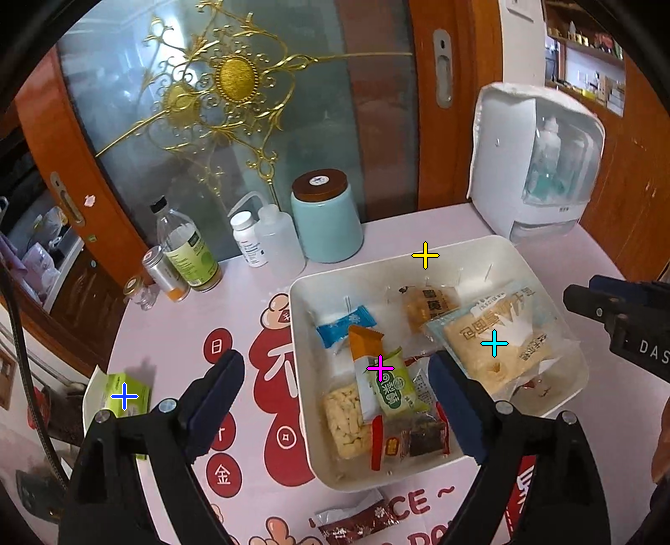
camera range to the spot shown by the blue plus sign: 26.1 cm
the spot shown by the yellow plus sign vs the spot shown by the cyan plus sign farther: the spot shown by the yellow plus sign
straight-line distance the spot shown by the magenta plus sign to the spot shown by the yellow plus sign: 15.7 cm
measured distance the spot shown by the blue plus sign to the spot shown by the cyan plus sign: 48.9 cm
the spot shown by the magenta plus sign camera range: 25.2 cm
